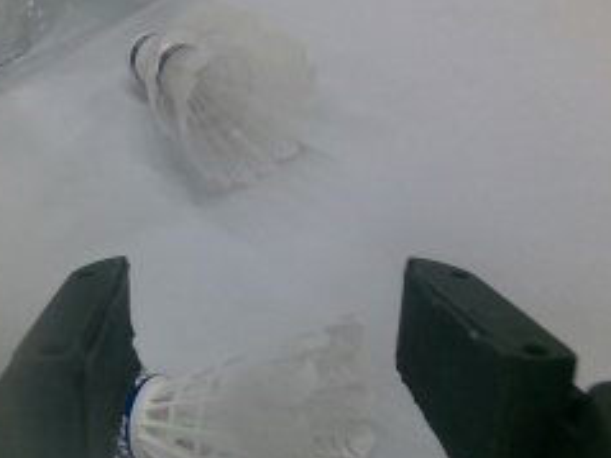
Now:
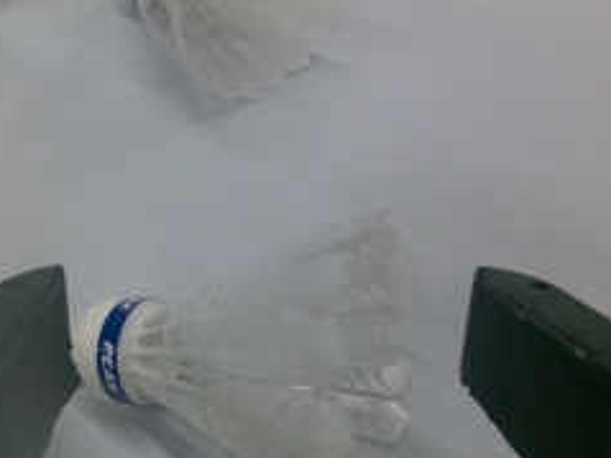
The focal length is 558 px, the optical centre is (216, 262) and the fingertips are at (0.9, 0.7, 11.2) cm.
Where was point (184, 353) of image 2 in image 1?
[186, 426]
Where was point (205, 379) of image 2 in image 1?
[204, 449]
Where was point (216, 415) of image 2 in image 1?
out of view
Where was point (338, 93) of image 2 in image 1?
[321, 180]
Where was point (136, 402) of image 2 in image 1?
out of view
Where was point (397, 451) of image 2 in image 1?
out of view
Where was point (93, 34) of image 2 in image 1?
[105, 113]
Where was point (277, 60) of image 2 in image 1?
[269, 148]
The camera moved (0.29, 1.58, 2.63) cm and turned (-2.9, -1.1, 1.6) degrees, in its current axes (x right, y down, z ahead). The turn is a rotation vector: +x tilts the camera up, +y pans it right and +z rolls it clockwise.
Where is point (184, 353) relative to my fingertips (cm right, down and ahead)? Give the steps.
In image 1: (186, 426)
Lens distortion: small
With the camera's turn undone = (186, 426) rotated by (2.9, 1.1, -1.6) degrees = (201, 396)
Shift in y = 396 - 353 = 43 px
Pixels from centre = 396 - 262 = 134 px
Depth = (focal length · move down - pixels from centre · move ahead) / shift = (558 · 1.58 - 134 · 2.63) / 43 = (881.64 - 352.42) / 43 = 529.22 / 43 = 12.3 cm
Right of the camera = (x - centre x) · depth / focal length = (184 - 216) · 12.3 / 558 = -0.7 cm
Down from the camera = (y - centre y) · depth / focal length = (353 - 262) · 12.3 / 558 = 2.0 cm
Offset = (right, down, depth) - fingertips = (-0.7, 2.0, 12.3) - (0.9, 0.7, 11.2) = (-1.6, 1.3, 1.1) cm
Between the fingers? maybe
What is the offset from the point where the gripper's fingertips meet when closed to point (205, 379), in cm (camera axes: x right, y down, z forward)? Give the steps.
In image 1: (204, 449)
Lens distortion: small
With the camera's turn undone = (204, 449) rotated by (2.9, 1.1, -1.6) degrees = (220, 418)
Shift in y = 418 - 379 = 39 px
Pixels from centre = 418 - 262 = 156 px
Depth = (focal length · move down - pixels from centre · move ahead) / shift = (558 · 1.58 - 156 · 2.63) / 39 = (881.64 - 410.28) / 39 = 471.36 / 39 = 12.1 cm
Right of the camera = (x - centre x) · depth / focal length = (205 - 216) · 12.1 / 558 = -0.2 cm
Down from the camera = (y - centre y) · depth / focal length = (379 - 262) · 12.1 / 558 = 2.5 cm
Offset = (right, down, depth) - fingertips = (-0.2, 2.5, 12.1) - (0.9, 0.7, 11.2) = (-1.1, 1.8, 0.9) cm
Between the fingers? no
